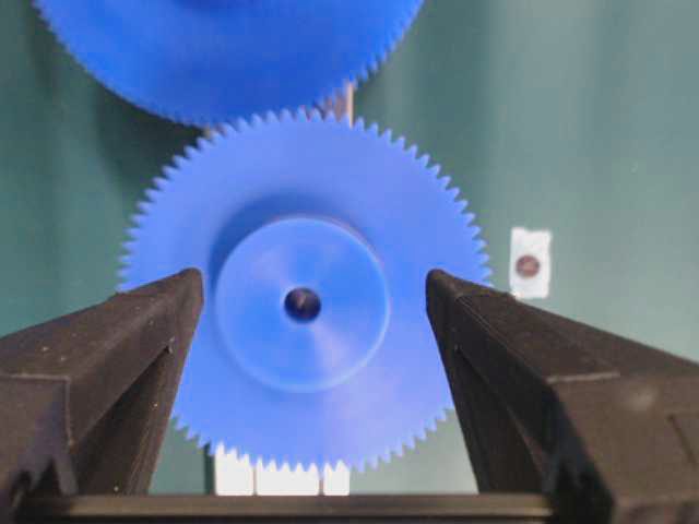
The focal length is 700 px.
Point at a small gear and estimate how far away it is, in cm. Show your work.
Position in the image: (304, 300)
Edges: (250, 457), (348, 122)
Apparent size = √((348 − 250)² + (457 − 122)²) = 349 px
Real size ≈ 12.7 cm
Distance = focal length × real size / apparent size = 700 × 12.7 / 349 = 25.5 cm
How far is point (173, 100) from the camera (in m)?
0.260
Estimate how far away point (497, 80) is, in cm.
30.8
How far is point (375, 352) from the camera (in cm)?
25.4
